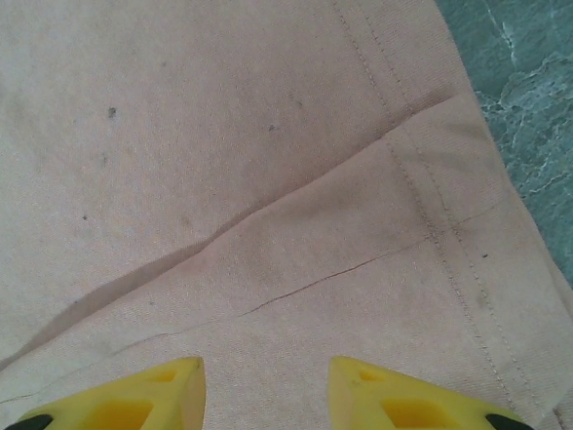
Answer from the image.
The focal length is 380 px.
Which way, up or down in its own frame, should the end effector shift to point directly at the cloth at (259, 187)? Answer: up
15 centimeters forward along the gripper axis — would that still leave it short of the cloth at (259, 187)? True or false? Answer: false
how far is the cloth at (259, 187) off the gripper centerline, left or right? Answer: 0.2 centimeters left
